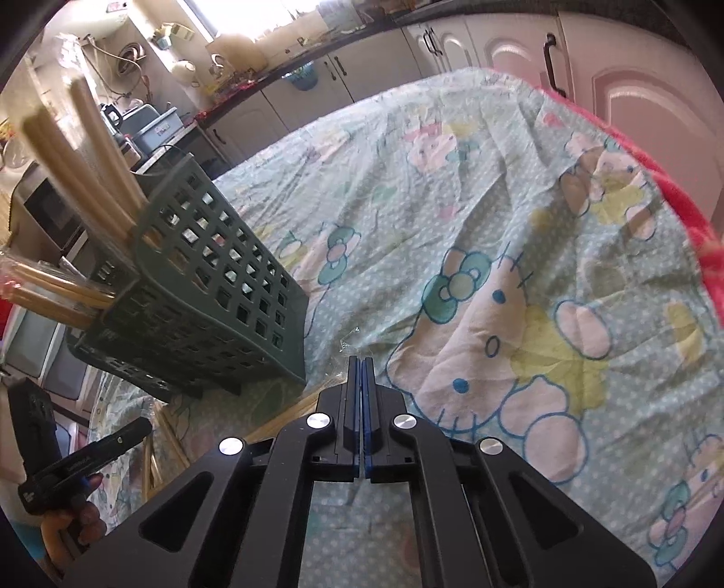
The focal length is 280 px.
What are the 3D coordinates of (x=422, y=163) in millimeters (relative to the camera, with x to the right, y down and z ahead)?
(56, -119, 222)

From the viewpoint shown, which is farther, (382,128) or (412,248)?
(382,128)

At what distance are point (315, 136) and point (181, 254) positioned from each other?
37.8 cm

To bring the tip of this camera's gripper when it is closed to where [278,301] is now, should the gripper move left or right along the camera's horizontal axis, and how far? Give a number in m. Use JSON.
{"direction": "left", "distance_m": 0.050}

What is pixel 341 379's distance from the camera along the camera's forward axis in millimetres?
144

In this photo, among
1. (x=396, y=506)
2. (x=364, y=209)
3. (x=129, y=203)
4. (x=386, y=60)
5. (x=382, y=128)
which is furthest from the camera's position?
(x=386, y=60)

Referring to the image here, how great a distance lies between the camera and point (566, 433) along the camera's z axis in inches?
3.17

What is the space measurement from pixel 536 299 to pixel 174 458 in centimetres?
27.4

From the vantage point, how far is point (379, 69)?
1.092 metres

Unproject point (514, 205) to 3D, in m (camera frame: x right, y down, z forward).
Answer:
(0.099, -0.059, 0.152)

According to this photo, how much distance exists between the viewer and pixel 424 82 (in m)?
0.377

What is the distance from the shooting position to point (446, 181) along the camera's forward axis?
19.5 cm

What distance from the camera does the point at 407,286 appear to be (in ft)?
0.517

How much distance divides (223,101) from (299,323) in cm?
169.0

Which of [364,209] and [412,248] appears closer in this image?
[412,248]

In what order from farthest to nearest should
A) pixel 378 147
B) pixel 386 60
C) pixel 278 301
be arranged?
pixel 386 60 > pixel 378 147 > pixel 278 301

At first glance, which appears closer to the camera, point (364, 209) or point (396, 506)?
point (396, 506)

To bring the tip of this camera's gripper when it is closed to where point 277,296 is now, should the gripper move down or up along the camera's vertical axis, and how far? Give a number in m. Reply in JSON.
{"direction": "up", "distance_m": 0.037}

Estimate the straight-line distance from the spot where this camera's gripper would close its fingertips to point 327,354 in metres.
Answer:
0.034

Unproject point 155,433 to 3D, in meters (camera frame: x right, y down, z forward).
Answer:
(-0.191, 0.128, 0.184)

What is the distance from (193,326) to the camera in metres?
0.109

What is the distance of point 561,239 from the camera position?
126 mm

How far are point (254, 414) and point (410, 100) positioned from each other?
0.427 meters

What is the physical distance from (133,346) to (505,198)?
25.3 cm

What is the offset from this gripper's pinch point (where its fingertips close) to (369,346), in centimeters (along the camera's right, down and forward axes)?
(0.4, -1.0, 1.8)

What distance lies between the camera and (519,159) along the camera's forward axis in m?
0.170

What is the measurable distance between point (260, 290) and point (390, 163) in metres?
0.180
